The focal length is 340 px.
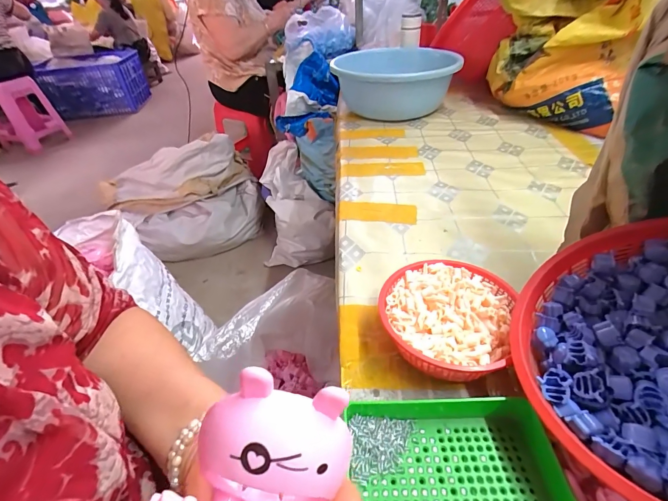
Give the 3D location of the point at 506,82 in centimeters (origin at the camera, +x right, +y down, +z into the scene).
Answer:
(42.1, -40.9, 82.5)

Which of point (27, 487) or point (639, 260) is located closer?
point (27, 487)

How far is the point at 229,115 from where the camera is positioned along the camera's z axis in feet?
5.811

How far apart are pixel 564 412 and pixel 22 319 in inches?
13.54

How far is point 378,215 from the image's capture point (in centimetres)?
53.8

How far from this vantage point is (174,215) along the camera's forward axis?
1438mm

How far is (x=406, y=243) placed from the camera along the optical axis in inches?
18.91

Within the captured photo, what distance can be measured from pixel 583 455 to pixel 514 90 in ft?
2.693

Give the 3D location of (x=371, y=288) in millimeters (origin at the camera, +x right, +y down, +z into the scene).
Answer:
(46, 46, 418)

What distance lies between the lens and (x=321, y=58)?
3.886 ft

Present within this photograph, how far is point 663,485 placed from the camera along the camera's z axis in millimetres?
199

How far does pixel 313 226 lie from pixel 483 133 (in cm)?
67.1

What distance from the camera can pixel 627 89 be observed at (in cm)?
29.8

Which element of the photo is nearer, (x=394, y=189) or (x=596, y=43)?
(x=394, y=189)

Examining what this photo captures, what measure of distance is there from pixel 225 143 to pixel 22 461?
1485 millimetres

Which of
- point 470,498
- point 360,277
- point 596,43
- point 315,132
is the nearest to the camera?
point 470,498

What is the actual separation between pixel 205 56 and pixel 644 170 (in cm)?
173.8

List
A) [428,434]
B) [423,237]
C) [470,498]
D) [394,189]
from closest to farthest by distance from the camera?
[470,498] → [428,434] → [423,237] → [394,189]

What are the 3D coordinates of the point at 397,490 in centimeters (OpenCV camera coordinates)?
(4.6, 17.5, 24.6)

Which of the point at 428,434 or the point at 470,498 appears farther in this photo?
the point at 428,434

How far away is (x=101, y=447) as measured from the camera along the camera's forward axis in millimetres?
190

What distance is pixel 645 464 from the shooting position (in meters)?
0.206

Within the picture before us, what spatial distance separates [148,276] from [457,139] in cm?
70.2
